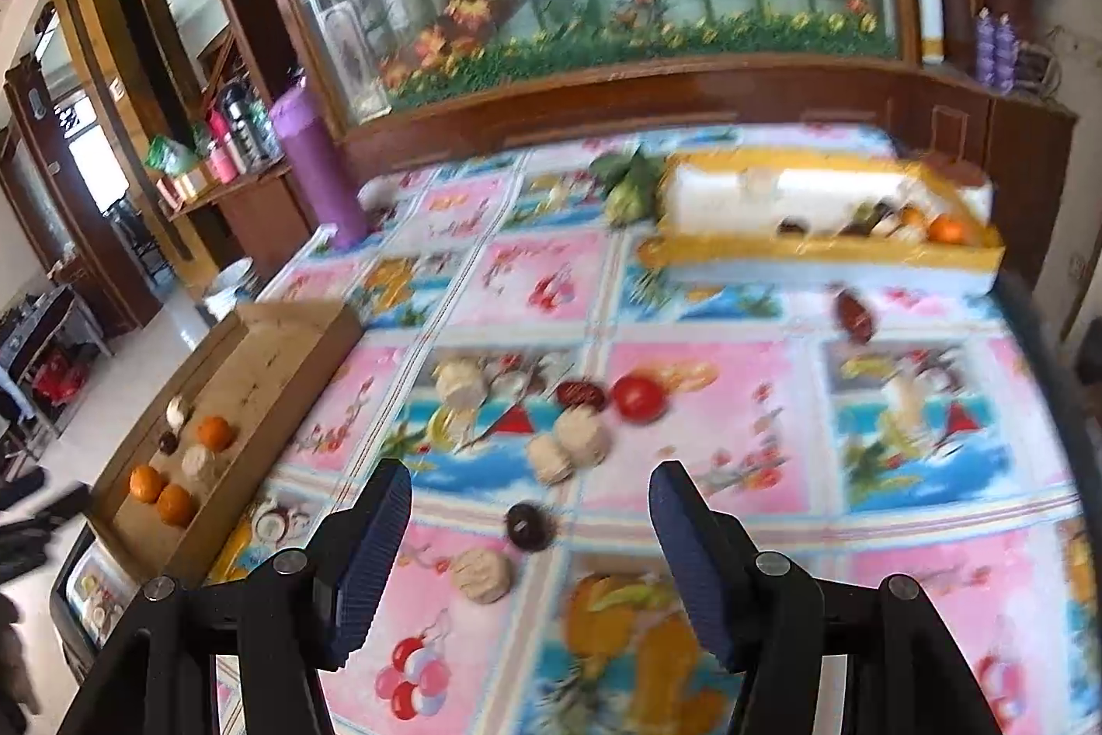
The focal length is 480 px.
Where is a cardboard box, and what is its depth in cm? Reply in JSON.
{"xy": [261, 369], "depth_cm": 42.3}
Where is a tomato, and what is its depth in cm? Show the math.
Position in the image: (641, 401)
Edges: (627, 374), (651, 422)
Apparent size = √((651 − 627)² + (422 − 374)²) = 54 px
Actual size ≈ 3.0 cm
Distance = focal length × actual size / apparent size = 480 × 3.0 / 54 = 26.7 cm
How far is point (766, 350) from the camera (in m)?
0.287
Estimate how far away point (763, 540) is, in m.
0.200
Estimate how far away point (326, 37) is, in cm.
124.2
